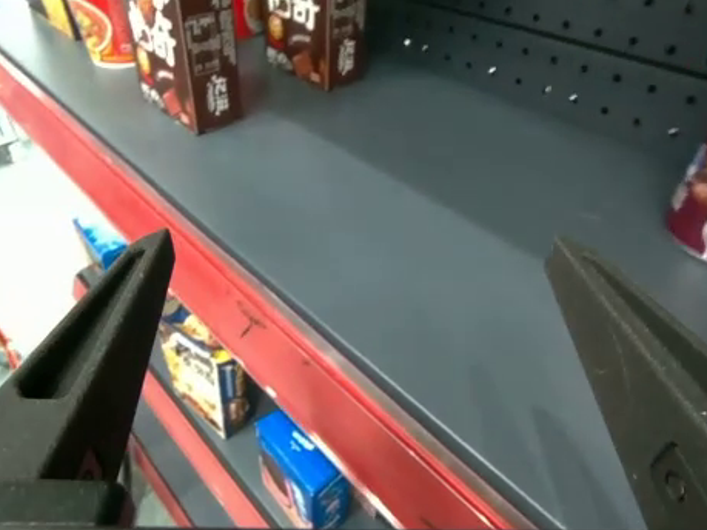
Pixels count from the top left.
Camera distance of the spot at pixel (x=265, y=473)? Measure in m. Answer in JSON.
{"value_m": 0.569}
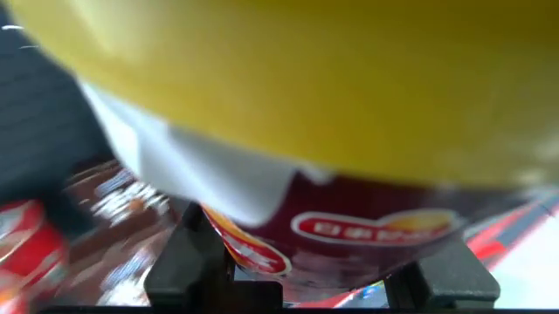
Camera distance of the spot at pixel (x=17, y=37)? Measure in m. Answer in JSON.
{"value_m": 0.304}
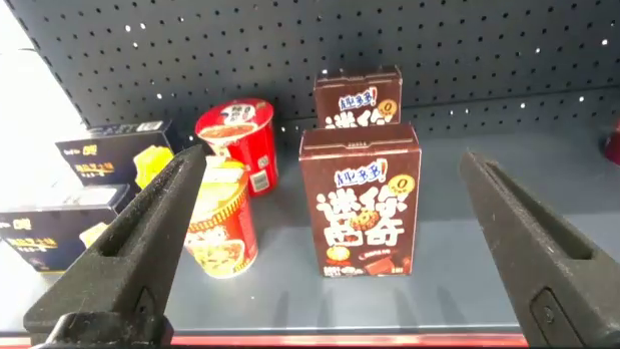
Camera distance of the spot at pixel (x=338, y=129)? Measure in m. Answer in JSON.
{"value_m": 0.274}
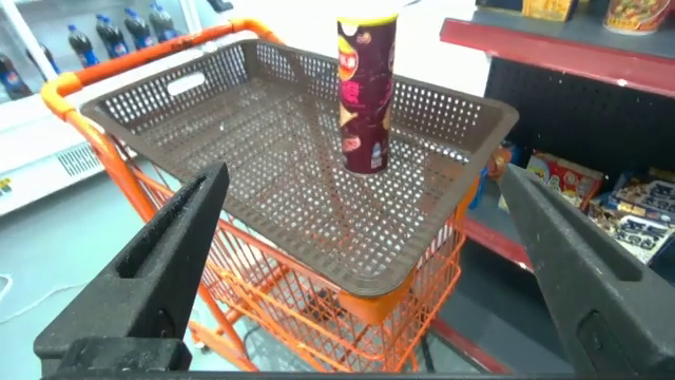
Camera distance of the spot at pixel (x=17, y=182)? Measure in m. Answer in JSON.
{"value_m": 1.422}
